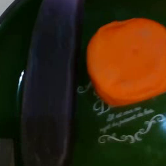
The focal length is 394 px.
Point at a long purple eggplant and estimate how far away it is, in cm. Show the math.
Position in the image: (53, 81)
Opposite edges: (29, 52), (76, 57)
Size in the image = √((76 - 29)² + (57 - 52)²) = 47 px
Real size ≈ 3.5 cm
Depth = focal length · real size / size in the image = 394 · 3.5 / 47 = 29.3 cm
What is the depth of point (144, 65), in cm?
26.9
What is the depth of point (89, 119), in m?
0.320
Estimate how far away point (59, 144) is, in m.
0.280
